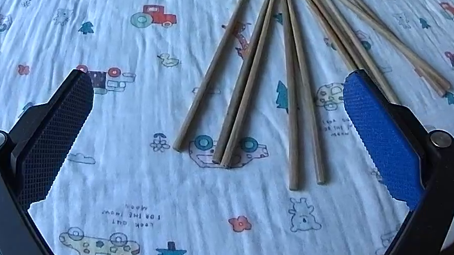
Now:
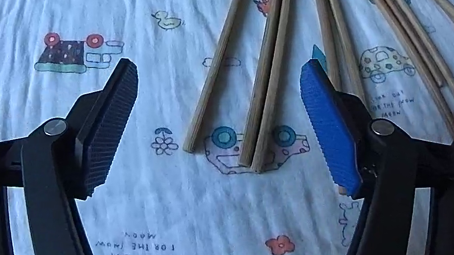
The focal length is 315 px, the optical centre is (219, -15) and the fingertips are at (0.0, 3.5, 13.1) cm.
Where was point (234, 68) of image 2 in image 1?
[215, 95]
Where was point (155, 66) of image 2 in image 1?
[157, 92]
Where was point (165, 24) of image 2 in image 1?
[167, 63]
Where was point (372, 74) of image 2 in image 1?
[326, 103]
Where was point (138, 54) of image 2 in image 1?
[146, 83]
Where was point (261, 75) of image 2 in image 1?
[234, 100]
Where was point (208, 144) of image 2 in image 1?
[191, 146]
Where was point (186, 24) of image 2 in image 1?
[182, 63]
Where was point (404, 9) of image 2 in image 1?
[362, 54]
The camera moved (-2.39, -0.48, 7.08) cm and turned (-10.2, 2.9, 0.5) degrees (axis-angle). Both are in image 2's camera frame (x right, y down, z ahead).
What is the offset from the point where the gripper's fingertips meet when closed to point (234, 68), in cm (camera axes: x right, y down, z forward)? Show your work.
In image 1: (215, 95)
Lens distortion: small
Without the rotation = (215, 95) rotated by (10.2, -2.9, -0.5) degrees = (200, 35)
Shift in x = 200 - 234 = -34 px
Pixels from centre = 200 - 219 = -19 px
Depth = (focal length * move right - pixels from centre * move ahead) / shift = (315 * (-2.39) - (-19) * 7.08) / (-34) = (-752.85 - (-134.52)) / (-34) = -618.33 / (-34) = 18.2 cm
Right of the camera = (x - centre x) * depth / focal length = (234 - 219) * 18.2 / 315 = 0.9 cm
Down from the camera = (y - centre y) * depth / focal length = (68 - (-15)) * 18.2 / 315 = 4.8 cm
Offset = (right, down, depth) - fingertips = (0.9, 4.8, 18.2) - (0.0, 3.5, 13.1) = (0.9, 1.3, 5.1) cm
If I closed now, would that point be between the fingertips? no
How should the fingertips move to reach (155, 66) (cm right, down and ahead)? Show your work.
In image 1: (157, 92)
Lens distortion: too large to triangulate
Depth: about 17.7 cm
Right of the camera: about -3.8 cm
Down from the camera: about 4.8 cm
Offset = (right, down, depth) - fingertips = (-3.8, 4.8, 17.7) - (0.0, 3.5, 13.1) = (-3.8, 1.3, 4.6) cm
If I closed now, would that point be between the fingertips? no
